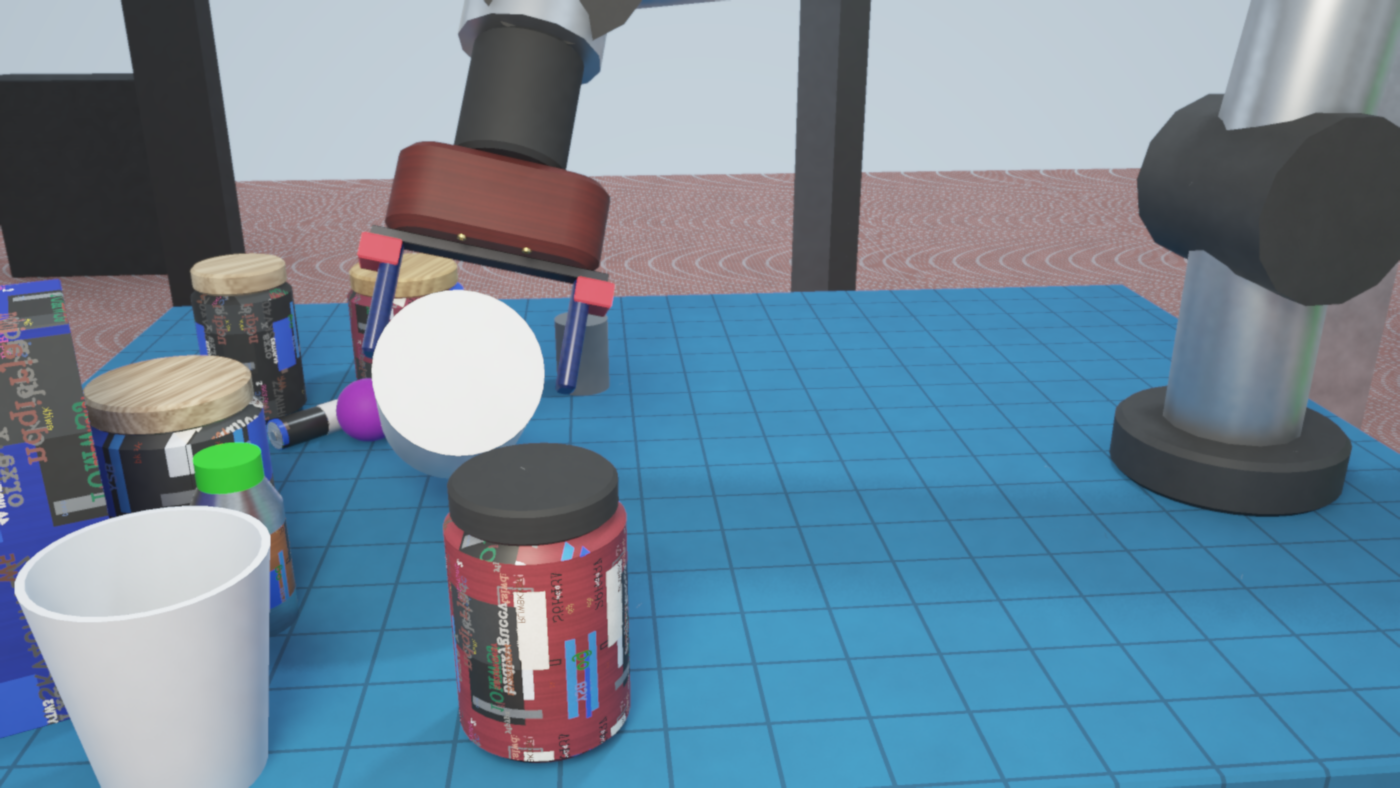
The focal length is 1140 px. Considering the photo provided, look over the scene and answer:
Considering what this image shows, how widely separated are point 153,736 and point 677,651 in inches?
8.97

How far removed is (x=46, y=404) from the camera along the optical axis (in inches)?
17.64

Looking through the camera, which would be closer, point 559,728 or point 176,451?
point 559,728

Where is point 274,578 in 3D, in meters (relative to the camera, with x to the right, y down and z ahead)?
(-0.205, 0.089, 0.546)

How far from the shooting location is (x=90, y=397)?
0.553m

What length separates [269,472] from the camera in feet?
1.973

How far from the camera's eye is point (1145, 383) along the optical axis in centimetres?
88.4

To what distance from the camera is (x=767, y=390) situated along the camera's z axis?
0.868m

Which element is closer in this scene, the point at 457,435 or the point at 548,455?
the point at 548,455

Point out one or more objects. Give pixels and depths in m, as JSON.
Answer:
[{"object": "jar", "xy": [538, 600], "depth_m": 0.432}, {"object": "mug", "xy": [455, 379], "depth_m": 0.545}]

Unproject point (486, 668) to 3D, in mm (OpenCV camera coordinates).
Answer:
(-84, 108, 448)

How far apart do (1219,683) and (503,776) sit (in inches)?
12.73

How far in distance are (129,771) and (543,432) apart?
0.399 meters

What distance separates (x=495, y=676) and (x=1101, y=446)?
48.4 cm

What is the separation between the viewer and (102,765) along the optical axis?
424 millimetres

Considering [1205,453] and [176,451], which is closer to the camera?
[176,451]

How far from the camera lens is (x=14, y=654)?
1.547ft

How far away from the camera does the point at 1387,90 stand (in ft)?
5.281
